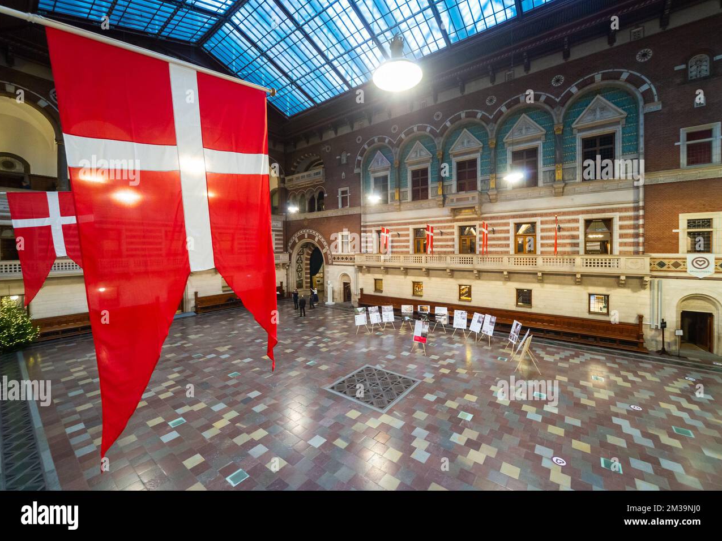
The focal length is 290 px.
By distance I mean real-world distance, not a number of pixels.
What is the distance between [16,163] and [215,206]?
88.1 ft

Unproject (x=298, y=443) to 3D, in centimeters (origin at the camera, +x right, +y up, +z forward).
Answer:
(-159, -442, 741)

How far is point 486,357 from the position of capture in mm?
13068

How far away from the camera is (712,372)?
11551 mm

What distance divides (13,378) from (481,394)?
17.3 metres

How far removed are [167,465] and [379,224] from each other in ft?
67.3

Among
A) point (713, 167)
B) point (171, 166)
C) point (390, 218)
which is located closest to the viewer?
point (171, 166)

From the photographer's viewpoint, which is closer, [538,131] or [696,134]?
[696,134]

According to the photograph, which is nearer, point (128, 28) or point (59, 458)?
point (59, 458)

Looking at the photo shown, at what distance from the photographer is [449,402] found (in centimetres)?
931

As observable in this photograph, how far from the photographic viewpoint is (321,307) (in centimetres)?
2504

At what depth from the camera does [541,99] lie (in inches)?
680

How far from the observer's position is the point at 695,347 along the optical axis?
14186 millimetres

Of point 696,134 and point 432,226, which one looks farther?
point 432,226

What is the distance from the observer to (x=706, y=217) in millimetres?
13388

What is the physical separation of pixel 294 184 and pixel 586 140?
77.8ft

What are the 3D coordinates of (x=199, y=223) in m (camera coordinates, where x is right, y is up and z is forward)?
(-2.09, 0.60, 3.75)

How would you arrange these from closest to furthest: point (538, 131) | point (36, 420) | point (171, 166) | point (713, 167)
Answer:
point (171, 166)
point (36, 420)
point (713, 167)
point (538, 131)

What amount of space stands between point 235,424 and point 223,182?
7.18 meters

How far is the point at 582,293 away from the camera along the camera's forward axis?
15612 millimetres

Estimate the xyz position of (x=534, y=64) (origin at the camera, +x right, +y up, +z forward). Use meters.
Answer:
(10.37, 12.32, 17.41)

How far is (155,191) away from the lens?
3449 millimetres
